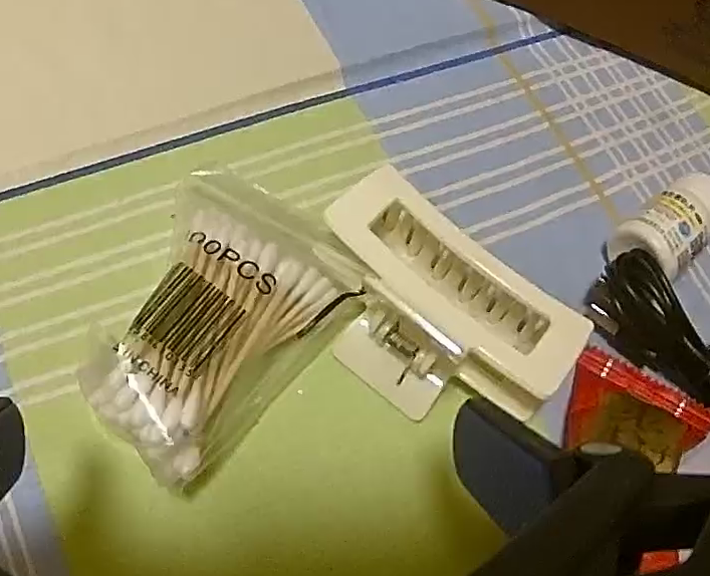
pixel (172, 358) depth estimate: 190 mm
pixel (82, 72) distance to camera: 261 mm
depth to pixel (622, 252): 239 mm
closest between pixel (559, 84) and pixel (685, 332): Pixel (685, 332)
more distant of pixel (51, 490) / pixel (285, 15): Pixel (285, 15)
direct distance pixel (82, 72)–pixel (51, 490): 156 mm
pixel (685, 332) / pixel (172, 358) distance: 163 mm
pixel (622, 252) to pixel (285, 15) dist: 161 mm
